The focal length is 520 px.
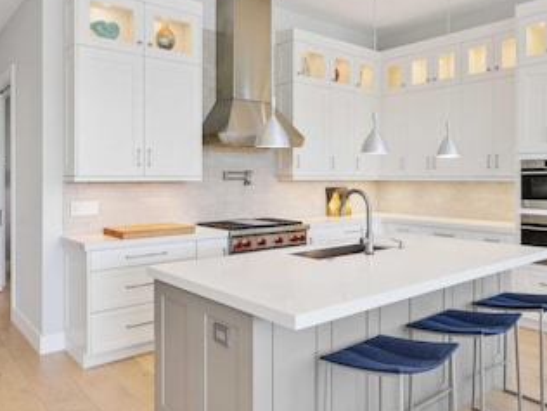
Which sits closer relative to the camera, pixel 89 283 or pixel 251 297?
pixel 251 297

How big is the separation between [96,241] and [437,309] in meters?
2.33

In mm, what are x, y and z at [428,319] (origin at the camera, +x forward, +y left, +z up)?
(2515, -774, -561)

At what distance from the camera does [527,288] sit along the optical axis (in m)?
4.26

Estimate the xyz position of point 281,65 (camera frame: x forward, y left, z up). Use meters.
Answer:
(5.21, -0.10, 1.44)

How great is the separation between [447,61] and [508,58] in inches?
26.2

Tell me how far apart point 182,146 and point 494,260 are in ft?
8.68

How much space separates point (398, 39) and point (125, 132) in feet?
12.0

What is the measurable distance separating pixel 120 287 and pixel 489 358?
2.51 metres

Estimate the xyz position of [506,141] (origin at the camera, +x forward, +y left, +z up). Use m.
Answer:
(4.55, -2.16, 0.60)

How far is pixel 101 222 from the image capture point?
13.9ft

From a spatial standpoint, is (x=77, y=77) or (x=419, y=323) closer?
(x=419, y=323)

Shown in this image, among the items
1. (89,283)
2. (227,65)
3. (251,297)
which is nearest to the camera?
(251,297)

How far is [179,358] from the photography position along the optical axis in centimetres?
243

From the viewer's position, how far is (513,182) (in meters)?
4.83

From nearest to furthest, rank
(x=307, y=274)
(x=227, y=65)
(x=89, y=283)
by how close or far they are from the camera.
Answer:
(x=307, y=274) → (x=89, y=283) → (x=227, y=65)

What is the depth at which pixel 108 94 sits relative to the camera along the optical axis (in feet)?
12.8

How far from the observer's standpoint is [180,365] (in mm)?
2423

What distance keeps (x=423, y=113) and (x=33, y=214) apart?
3.73 meters

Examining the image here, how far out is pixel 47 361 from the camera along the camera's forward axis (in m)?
3.89

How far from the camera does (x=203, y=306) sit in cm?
224

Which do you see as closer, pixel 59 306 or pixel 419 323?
pixel 419 323

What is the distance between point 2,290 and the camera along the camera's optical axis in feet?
20.5
